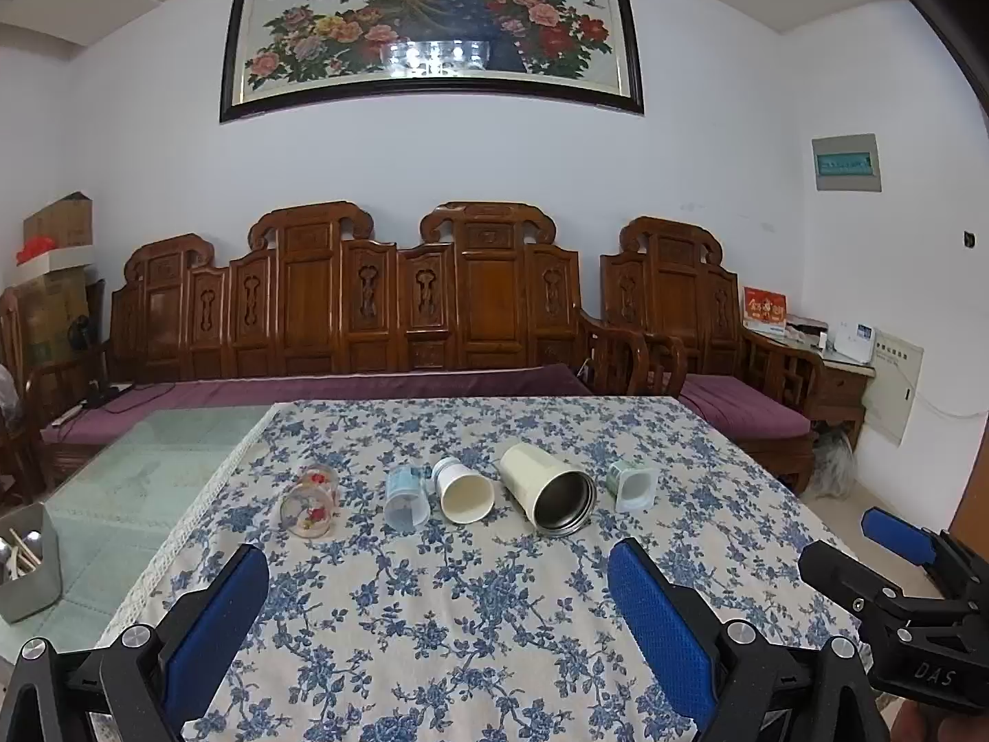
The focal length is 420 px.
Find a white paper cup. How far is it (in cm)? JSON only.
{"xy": [464, 494], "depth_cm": 53.4}
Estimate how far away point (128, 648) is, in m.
0.06
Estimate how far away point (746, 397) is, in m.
1.24
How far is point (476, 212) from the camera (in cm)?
147.1
